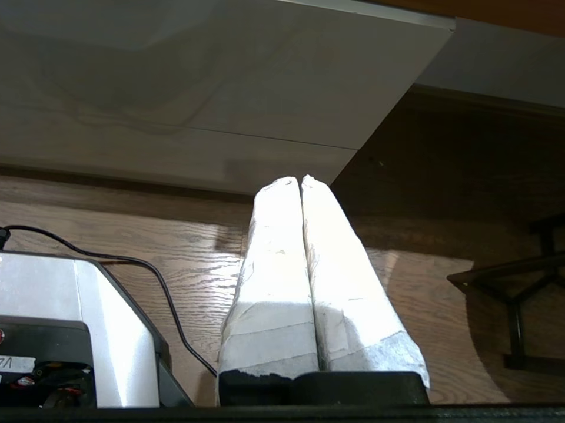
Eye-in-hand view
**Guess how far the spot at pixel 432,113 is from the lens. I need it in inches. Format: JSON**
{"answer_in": 42.0}

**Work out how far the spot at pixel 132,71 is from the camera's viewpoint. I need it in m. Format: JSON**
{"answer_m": 0.468}

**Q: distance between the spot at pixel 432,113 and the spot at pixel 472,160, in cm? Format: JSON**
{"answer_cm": 17.0}

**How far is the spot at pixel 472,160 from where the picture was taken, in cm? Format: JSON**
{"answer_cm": 103.5}

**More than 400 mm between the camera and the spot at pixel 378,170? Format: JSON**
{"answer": true}

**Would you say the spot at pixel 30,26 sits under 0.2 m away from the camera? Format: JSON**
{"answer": false}

